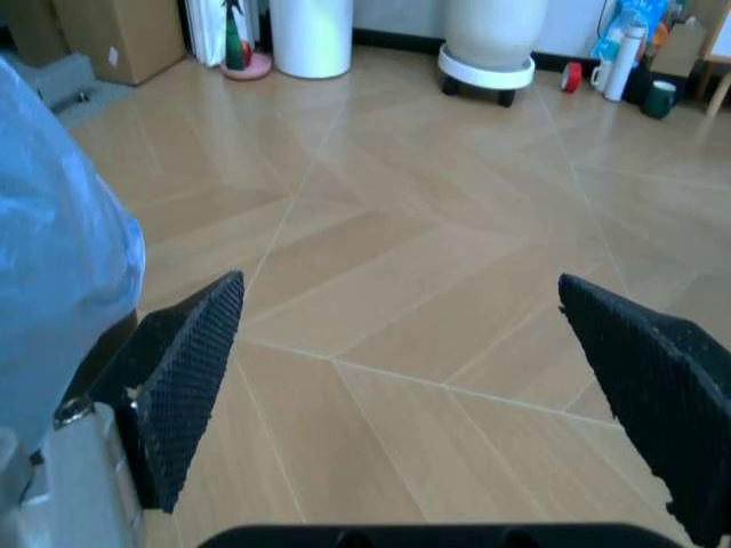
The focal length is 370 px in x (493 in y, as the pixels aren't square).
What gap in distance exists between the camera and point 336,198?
3.261 feet

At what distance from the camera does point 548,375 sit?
2.186 feet

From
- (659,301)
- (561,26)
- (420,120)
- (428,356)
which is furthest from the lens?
(561,26)

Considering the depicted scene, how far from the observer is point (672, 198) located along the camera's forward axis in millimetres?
1099

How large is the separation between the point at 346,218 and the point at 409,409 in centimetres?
44.5

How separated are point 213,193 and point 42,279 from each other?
75.6 cm

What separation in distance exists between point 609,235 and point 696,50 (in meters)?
1.02

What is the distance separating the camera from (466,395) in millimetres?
630

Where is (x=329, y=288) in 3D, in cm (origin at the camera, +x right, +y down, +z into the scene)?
(-7.0, 1.7, 77.4)

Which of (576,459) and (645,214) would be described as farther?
(645,214)

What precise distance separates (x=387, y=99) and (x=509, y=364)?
1.04 meters

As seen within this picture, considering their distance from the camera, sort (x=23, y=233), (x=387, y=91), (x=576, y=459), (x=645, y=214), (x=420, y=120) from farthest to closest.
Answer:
(x=387, y=91)
(x=420, y=120)
(x=645, y=214)
(x=576, y=459)
(x=23, y=233)

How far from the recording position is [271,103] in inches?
54.41

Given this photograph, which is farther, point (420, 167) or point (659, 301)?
point (420, 167)

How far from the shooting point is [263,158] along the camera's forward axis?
1114 mm

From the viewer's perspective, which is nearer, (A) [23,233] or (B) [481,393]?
(A) [23,233]

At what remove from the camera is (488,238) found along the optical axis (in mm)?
920

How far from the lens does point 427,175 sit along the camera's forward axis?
1.10 metres

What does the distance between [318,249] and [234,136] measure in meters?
0.55

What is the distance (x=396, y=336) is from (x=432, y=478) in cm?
21.7

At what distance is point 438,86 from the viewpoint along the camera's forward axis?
1.61 m

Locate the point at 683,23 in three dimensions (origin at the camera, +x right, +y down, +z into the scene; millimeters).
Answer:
(1253, -745, 1437)

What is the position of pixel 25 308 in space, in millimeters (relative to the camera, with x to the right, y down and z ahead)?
(-235, 16, 255)
